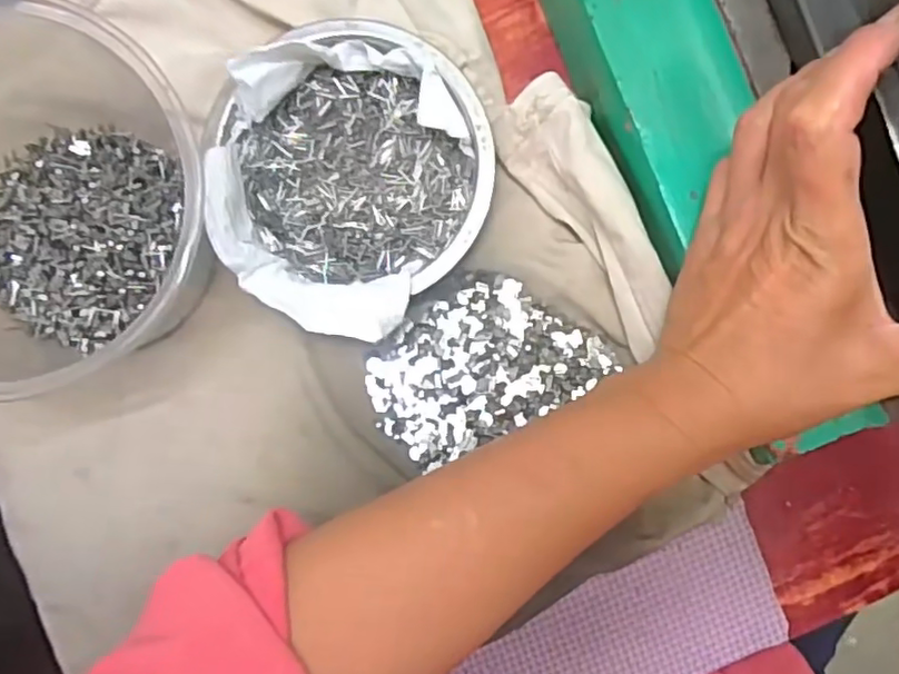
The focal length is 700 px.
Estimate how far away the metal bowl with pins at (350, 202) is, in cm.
29.9
